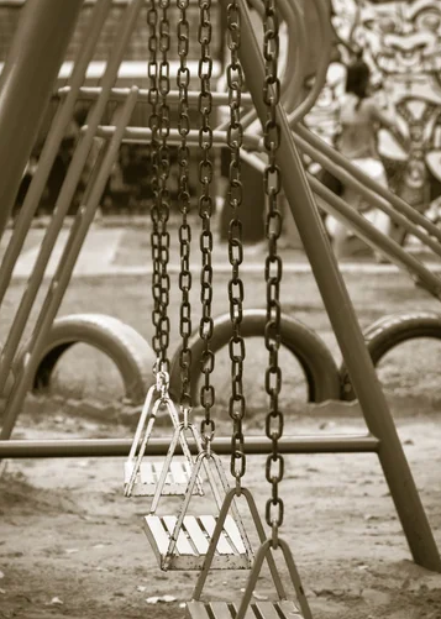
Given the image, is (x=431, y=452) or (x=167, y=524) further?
(x=431, y=452)

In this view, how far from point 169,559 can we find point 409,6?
23071mm

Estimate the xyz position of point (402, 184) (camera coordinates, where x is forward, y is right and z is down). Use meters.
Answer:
(26.83, 2.10, -1.44)

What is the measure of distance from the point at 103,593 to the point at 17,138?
1506 millimetres

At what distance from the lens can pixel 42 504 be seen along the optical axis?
843 cm

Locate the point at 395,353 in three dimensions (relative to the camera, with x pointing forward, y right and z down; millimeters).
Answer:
(14527, 1100, 279)

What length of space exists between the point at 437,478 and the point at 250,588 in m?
5.35

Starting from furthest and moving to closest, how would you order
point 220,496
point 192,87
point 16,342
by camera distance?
1. point 192,87
2. point 16,342
3. point 220,496

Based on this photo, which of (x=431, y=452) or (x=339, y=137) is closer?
(x=431, y=452)

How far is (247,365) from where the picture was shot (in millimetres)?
13610

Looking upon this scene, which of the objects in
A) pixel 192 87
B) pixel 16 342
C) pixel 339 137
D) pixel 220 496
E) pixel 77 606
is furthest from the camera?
pixel 339 137

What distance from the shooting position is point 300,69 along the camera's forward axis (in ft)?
26.1

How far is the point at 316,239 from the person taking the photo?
665 centimetres

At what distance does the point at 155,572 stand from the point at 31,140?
174cm

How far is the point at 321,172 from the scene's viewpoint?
22418 mm

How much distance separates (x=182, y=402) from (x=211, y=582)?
129 centimetres

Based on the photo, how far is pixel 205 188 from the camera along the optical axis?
189 inches

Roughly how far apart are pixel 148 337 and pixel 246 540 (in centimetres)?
936

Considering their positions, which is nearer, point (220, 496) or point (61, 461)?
point (220, 496)

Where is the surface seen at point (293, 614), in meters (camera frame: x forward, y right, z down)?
(4.40, 0.14, 0.58)

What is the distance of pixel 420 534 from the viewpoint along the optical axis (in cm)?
692

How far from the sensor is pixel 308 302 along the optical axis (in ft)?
59.9

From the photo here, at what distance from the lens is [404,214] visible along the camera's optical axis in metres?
8.98
